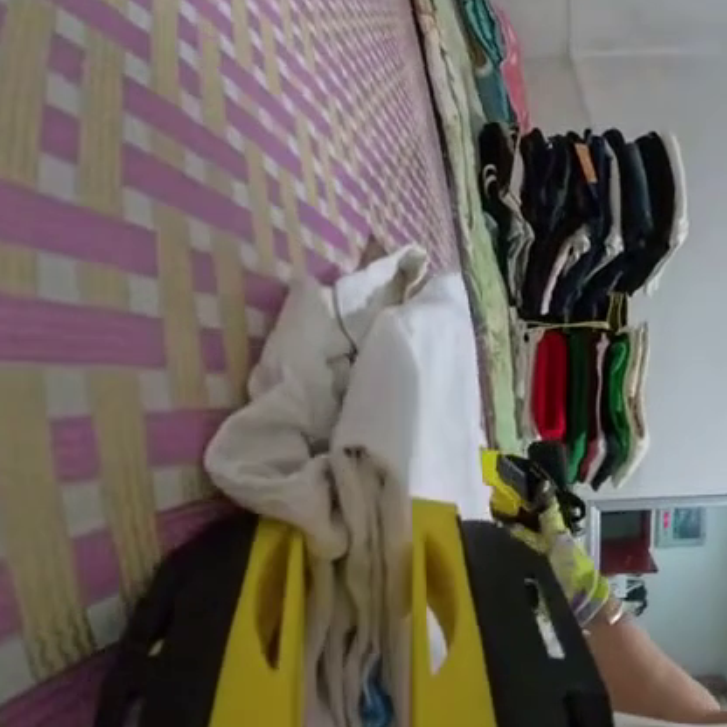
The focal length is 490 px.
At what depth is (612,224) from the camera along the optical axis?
2.793 feet

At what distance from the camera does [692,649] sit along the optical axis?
3.24 meters

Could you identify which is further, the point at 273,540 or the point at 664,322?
the point at 664,322

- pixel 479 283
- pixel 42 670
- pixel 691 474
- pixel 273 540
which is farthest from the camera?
pixel 691 474

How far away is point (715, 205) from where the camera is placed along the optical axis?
1.70 m

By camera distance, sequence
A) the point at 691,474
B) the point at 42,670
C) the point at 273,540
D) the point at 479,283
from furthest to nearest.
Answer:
the point at 691,474
the point at 479,283
the point at 273,540
the point at 42,670

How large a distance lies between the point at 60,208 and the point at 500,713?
11.8cm

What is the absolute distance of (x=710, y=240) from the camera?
5.591 ft

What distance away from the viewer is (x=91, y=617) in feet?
0.24

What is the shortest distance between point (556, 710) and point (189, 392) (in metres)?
0.10

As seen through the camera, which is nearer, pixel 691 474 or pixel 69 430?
pixel 69 430

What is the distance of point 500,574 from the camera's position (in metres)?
0.09

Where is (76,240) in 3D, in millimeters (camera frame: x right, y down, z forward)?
(-55, -27, 88)

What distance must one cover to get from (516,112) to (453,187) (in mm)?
1335

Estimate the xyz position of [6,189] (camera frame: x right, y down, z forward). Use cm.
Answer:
(-6.2, -3.5, 7.4)

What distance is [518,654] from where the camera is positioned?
70 millimetres

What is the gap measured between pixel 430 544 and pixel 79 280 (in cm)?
9.0

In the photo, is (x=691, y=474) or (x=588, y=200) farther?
(x=691, y=474)

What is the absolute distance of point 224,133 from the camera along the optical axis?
14.3 cm

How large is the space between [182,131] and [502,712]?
0.487 feet

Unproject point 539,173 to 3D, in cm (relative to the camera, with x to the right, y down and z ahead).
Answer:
(30.6, -35.3, 84.9)

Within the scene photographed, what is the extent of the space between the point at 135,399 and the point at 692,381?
2077 mm

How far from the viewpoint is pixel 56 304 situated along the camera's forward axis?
3.23 inches
